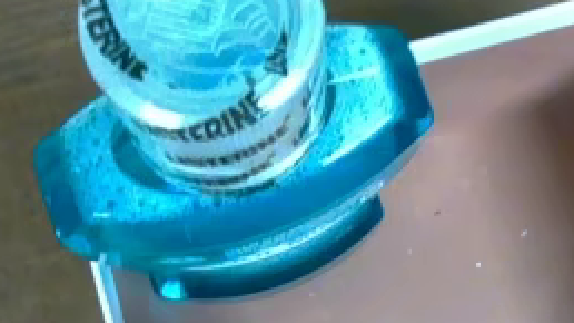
[request] Straight-line distance, pixel x=321, y=132 to pixel x=190, y=235?
(1) 30 mm
(2) 127 mm
(3) 62 mm
(4) 15 mm
[reply] (1) 30 mm
[request] which is deeper pixel x=87, y=165 or pixel x=78, y=90
(1) pixel x=78, y=90
(2) pixel x=87, y=165
[reply] (1) pixel x=78, y=90
[request] How far does the camera sit from pixel x=190, y=235?
(1) 133 mm
(2) 586 mm
(3) 279 mm
(4) 1232 mm
[reply] (1) 133 mm
[request] Checking: how far is pixel x=359, y=288 from pixel x=87, y=165?
(1) 283 mm
(2) 147 mm
(3) 545 mm
[reply] (2) 147 mm
